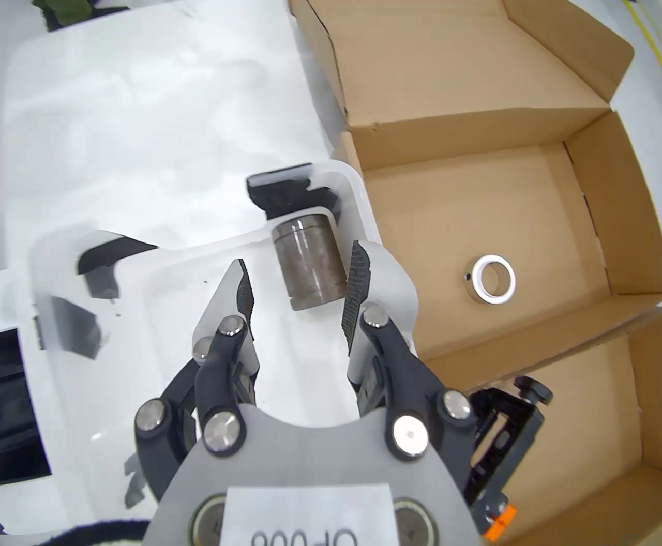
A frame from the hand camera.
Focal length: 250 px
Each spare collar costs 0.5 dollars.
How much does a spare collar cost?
A spare collar costs 0.5 dollars.
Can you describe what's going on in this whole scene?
A two-fingered gripper hovers over a white plastic bin that holds a dull metal cylinder. To the right are open cardboard compartments, one of which has a pale ring lying in it. Everything is set out on a white surface.
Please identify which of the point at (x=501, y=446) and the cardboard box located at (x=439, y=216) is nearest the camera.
point at (x=501, y=446)
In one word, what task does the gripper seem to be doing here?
Picking
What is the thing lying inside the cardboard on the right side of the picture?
It is a small silvery-white ring.
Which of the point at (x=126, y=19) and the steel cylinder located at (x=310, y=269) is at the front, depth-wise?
steel cylinder located at (x=310, y=269)
